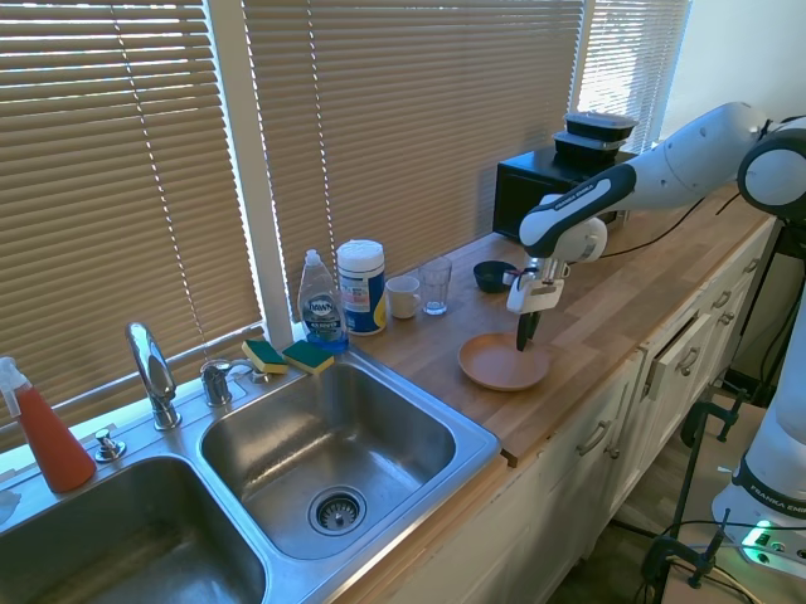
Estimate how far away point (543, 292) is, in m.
1.11
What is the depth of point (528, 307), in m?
1.07
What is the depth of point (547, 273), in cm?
106.9
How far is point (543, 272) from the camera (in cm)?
106.9
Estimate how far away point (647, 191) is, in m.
0.80
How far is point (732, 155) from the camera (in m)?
0.70
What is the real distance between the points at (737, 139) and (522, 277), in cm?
44.2
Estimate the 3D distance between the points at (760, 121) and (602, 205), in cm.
23.2
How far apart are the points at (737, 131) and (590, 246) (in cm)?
32.2
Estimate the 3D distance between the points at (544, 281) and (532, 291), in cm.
4.4
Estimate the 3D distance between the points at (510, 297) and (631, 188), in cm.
33.4
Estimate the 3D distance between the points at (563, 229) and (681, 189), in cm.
19.7
